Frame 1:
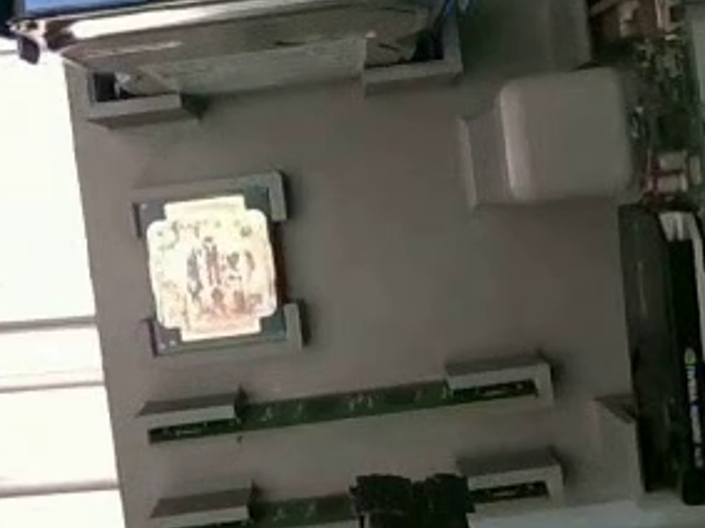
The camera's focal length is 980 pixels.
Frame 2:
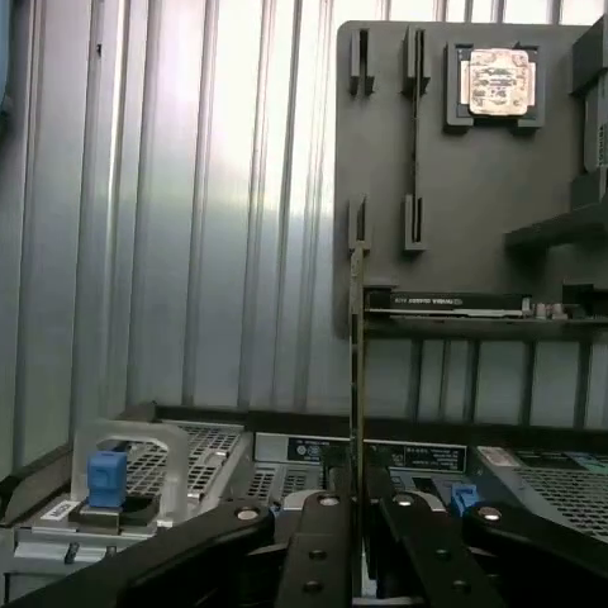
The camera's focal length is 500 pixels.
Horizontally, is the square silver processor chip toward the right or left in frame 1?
left
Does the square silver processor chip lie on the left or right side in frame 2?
right
